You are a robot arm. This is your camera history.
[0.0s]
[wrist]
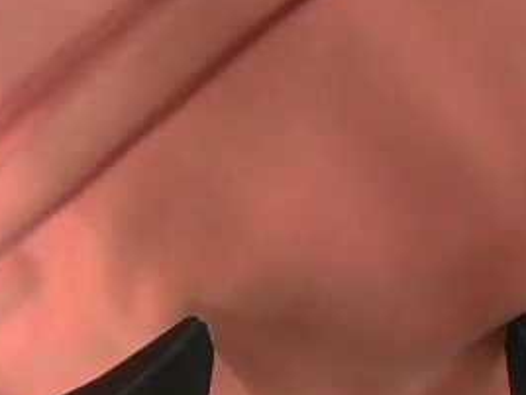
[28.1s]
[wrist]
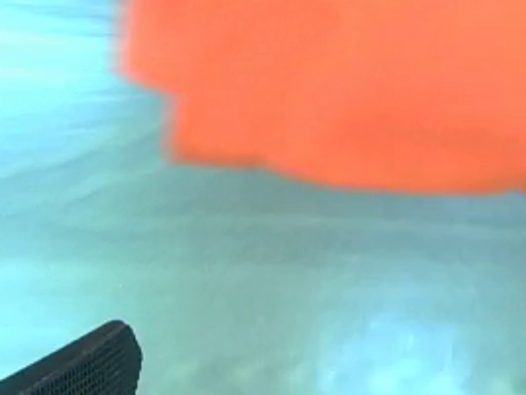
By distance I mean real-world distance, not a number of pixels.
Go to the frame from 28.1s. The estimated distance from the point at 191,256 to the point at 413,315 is 8.4 cm.
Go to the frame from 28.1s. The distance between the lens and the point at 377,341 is 28.6 cm.
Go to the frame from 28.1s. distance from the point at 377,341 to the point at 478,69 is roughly 10.5 cm
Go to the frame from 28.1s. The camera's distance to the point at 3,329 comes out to 29.6 cm.
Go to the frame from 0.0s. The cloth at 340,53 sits 13.0 cm from the camera.
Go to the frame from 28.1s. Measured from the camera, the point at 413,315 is 28.4 cm away.
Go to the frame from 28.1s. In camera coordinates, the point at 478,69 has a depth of 26.6 cm.
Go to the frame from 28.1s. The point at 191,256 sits 28.6 cm from the camera.
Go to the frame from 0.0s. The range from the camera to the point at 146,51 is 13.9 cm.
